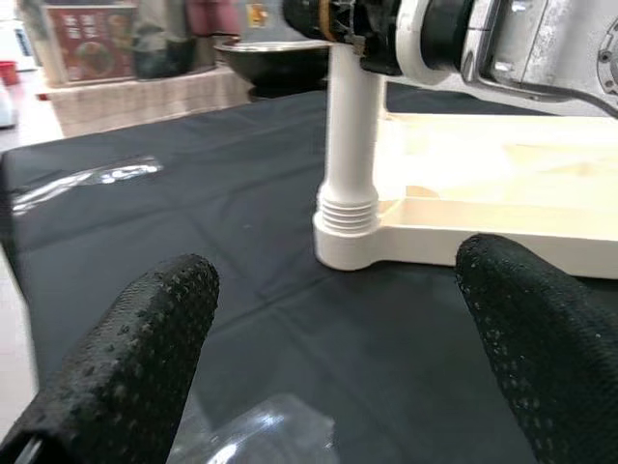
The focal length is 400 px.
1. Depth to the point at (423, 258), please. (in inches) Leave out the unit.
12.2
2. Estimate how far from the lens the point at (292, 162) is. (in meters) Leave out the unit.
0.503
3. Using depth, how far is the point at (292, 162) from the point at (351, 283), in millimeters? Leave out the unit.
249
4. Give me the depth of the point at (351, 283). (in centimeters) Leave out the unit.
29.6
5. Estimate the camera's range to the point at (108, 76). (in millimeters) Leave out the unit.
1034
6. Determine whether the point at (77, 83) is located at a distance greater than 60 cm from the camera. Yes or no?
yes
